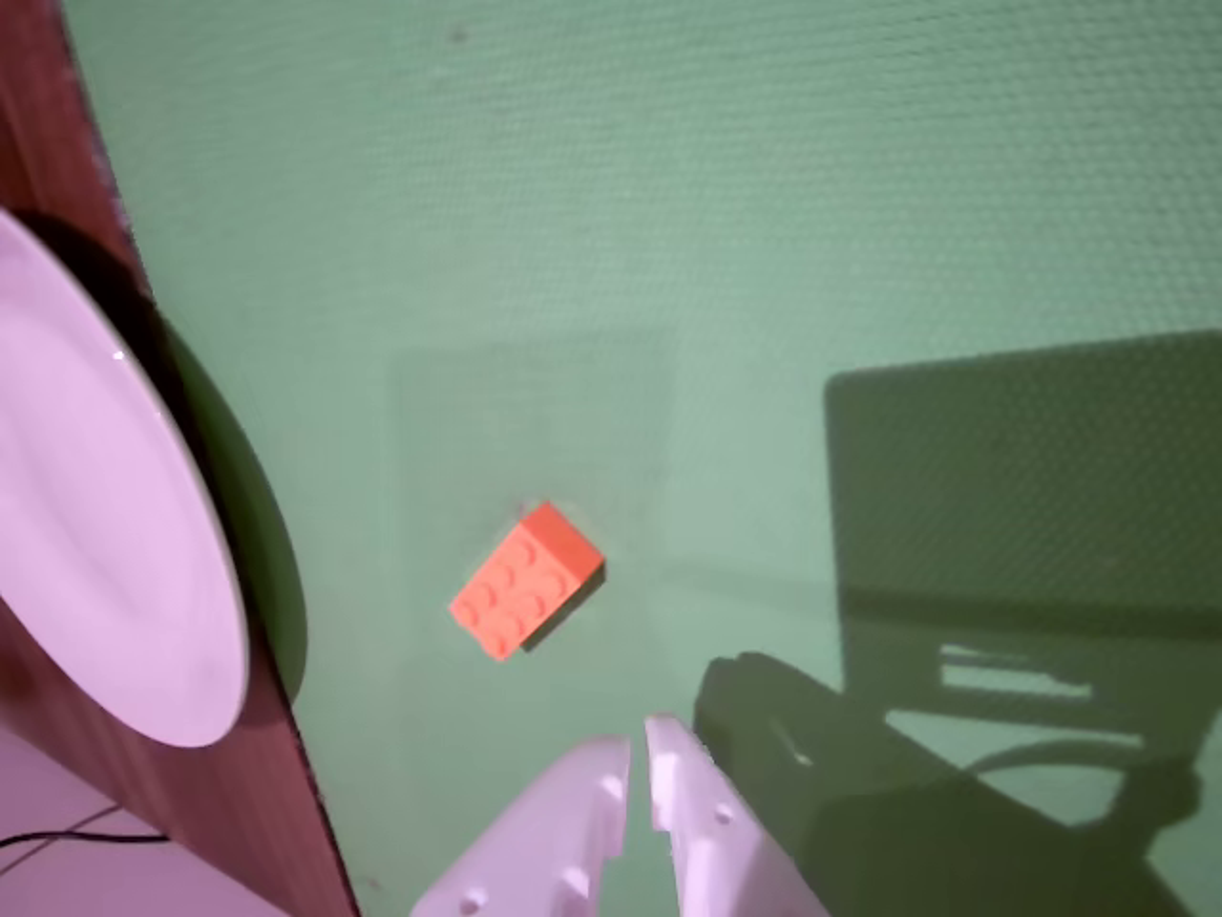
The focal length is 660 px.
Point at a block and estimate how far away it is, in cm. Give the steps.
Position in the image: (526, 579)
Opposite edges: (493, 552), (552, 611)
Apparent size = √((552 - 493)² + (611 - 552)²) = 83 px
Actual size ≈ 1.7 cm
Depth = focal length · actual size / apparent size = 660 · 1.7 / 83 = 13.5 cm
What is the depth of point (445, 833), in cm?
20.9
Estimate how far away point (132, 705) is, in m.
0.257
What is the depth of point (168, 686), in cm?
23.9
